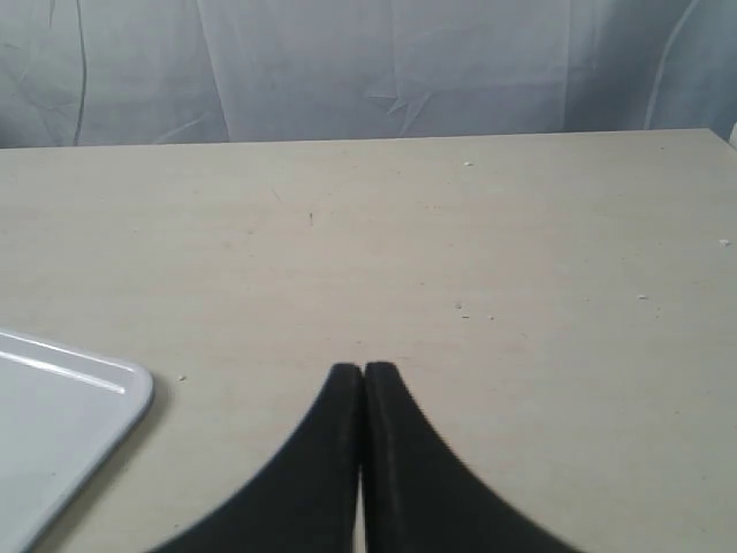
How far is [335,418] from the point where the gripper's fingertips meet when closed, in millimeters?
30

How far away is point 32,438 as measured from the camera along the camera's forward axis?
1.078 ft

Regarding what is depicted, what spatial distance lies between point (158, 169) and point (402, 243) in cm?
31.3

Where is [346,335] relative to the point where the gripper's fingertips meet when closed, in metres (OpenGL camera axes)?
(-0.014, -0.026, -0.272)

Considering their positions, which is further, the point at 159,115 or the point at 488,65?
the point at 159,115

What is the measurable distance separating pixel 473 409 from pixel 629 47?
2.032ft

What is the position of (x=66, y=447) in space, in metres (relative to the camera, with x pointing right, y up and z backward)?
(-0.169, -0.110, -0.322)

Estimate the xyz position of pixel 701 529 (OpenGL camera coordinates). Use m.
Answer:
(0.158, -0.131, -0.270)

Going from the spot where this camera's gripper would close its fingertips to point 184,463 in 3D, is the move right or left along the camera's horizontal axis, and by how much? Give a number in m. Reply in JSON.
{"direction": "left", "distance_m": 0.099}

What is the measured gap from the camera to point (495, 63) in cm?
76.5

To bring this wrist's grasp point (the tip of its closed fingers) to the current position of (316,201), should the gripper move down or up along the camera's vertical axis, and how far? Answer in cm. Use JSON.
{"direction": "up", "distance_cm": 8.3}

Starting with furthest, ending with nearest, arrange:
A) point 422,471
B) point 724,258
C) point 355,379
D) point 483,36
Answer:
point 483,36 → point 724,258 → point 355,379 → point 422,471

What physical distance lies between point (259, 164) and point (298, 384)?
1.128 feet

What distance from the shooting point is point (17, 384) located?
1.196 feet

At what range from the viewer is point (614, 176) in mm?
578

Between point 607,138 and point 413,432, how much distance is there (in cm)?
65.5

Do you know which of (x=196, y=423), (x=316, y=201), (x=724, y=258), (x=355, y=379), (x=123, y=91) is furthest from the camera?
(x=123, y=91)

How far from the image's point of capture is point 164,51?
775mm

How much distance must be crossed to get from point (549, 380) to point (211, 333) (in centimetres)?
22.9

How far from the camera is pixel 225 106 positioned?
2.665 feet

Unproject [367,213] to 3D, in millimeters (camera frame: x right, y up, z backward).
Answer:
(1, 36, -533)

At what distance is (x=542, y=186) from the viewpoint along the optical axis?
56.7cm

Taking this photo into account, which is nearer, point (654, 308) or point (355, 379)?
point (355, 379)

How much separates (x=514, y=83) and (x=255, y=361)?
575 millimetres

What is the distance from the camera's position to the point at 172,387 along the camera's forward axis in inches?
14.16

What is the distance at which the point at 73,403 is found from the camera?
0.349 meters

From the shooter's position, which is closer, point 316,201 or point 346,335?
point 346,335
